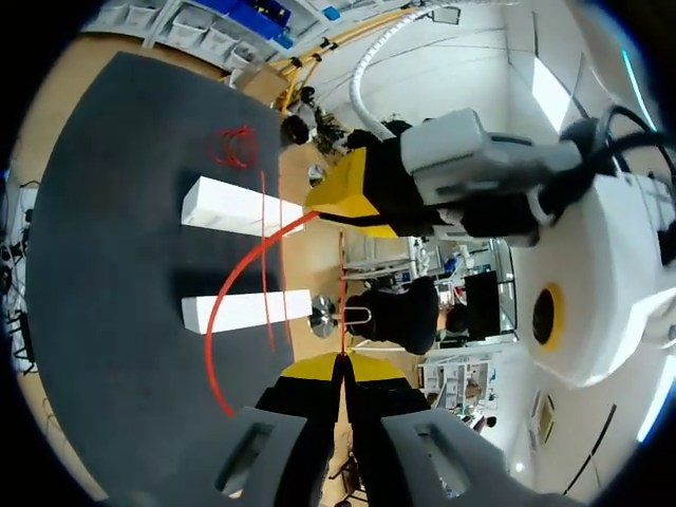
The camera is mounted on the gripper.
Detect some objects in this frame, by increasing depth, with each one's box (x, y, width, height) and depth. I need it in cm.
1. white rectangular block: [182, 176, 121, 61]; 34.8 cm
2. white rectangular block: [182, 289, 130, 45]; 35.9 cm
3. cardboard box: [234, 64, 55, 42]; 112.5 cm
4. black monitor: [465, 271, 36, 69]; 181.8 cm

